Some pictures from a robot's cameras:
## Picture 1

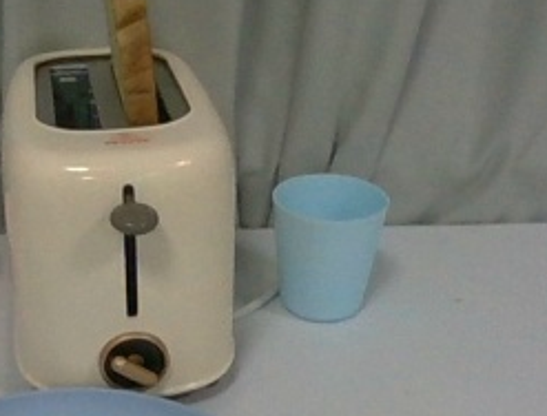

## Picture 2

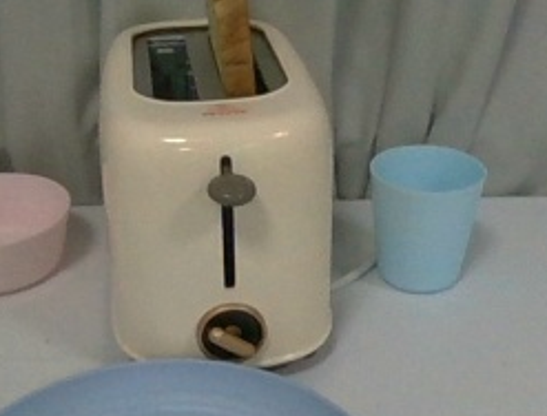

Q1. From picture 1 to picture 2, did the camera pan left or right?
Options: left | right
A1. left

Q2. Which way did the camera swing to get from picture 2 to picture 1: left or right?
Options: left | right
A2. right

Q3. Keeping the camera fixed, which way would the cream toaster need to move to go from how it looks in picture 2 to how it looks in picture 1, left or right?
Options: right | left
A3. left

